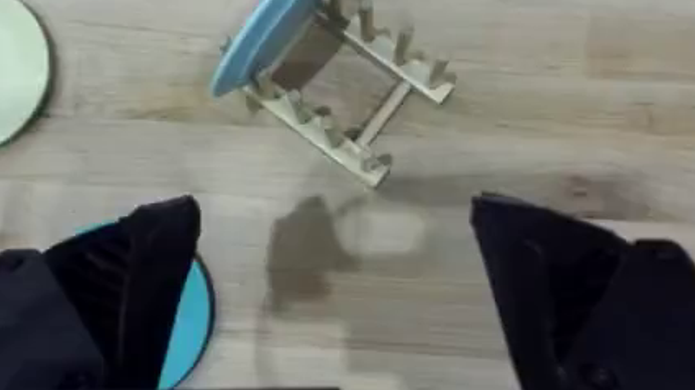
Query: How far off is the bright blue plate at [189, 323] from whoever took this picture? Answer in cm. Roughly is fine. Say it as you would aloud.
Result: Thirty-seven centimetres
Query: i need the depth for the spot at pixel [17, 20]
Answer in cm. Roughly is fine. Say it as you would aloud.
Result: Forty centimetres
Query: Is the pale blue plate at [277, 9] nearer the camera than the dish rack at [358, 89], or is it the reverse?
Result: The pale blue plate
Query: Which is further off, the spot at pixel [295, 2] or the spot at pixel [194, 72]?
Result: The spot at pixel [194, 72]
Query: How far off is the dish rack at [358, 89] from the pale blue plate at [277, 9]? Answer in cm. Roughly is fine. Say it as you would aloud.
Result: Twelve centimetres
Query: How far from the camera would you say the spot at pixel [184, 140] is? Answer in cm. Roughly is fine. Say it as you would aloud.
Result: Thirty-nine centimetres
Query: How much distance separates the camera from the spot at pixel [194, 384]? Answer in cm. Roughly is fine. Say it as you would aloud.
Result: Thirty-eight centimetres
